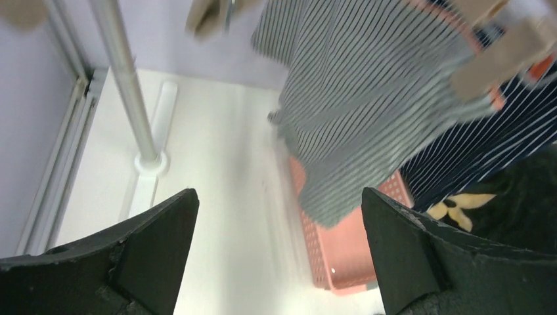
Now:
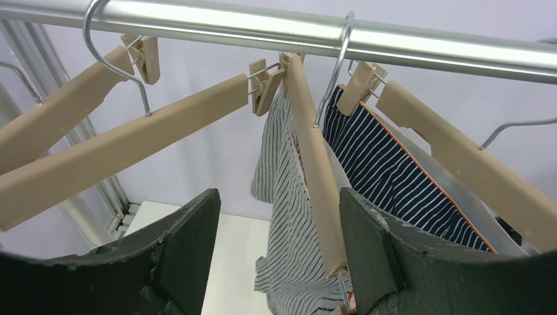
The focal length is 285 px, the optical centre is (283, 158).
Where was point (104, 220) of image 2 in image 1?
[63, 87]
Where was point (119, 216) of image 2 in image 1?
[82, 84]
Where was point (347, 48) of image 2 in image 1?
out of view
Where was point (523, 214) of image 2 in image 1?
out of view
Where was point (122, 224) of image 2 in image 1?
[90, 90]
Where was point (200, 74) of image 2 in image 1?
out of view
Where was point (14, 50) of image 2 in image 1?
out of view
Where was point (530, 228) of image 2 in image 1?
out of view
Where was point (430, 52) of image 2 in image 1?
out of view
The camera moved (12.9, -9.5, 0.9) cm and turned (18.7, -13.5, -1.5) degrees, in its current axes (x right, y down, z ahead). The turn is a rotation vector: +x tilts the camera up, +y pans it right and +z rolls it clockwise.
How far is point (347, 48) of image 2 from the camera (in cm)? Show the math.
In image 1: out of view, so can't triangulate
Depth ≈ 14.9 cm
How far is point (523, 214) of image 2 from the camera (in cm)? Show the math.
In image 1: out of view, so can't triangulate
Depth ≈ 17.7 cm
